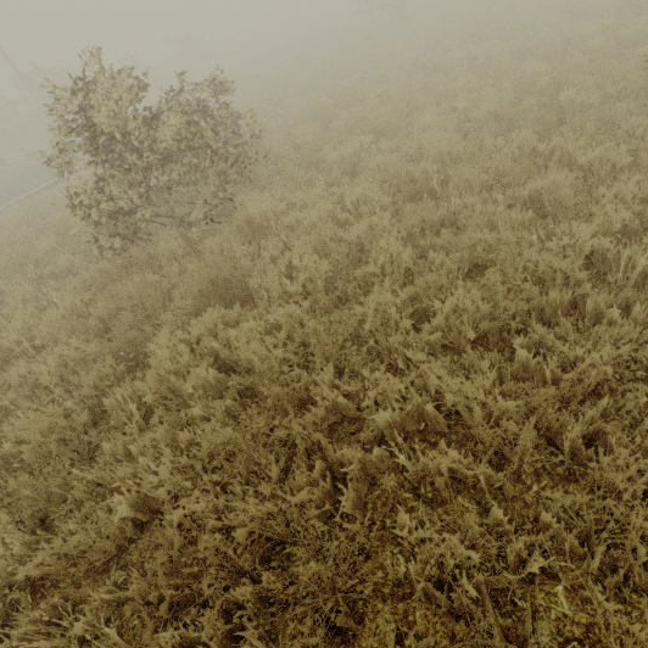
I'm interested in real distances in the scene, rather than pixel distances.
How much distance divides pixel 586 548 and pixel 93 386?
14.8ft

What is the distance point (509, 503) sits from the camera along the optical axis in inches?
104

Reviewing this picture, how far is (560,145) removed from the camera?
5033mm

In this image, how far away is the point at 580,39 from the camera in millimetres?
7898

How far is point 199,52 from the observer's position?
1292 inches

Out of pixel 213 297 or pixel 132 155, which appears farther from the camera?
pixel 132 155

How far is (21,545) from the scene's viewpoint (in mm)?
3289

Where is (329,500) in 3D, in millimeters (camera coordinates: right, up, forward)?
(47, -1294, 2961)

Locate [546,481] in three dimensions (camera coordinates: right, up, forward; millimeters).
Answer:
(1538, -1082, 2696)

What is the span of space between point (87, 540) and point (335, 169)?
6142mm

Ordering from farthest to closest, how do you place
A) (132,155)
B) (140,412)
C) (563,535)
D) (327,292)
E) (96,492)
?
(132,155) → (327,292) → (140,412) → (96,492) → (563,535)

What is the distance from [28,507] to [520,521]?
3930mm

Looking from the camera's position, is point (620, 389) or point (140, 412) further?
point (140, 412)

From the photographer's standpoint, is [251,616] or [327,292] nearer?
[251,616]

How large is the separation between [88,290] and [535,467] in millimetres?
6510

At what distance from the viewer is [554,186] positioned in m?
4.42

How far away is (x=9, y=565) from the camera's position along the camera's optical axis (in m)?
3.16

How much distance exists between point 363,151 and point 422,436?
600 cm

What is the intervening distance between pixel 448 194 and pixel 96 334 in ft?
17.5

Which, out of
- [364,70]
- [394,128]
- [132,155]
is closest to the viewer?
[132,155]

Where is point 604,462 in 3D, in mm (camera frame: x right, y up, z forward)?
(1580, -772, 2176)

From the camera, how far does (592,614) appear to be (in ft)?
7.12

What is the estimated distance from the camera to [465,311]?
3.57 metres
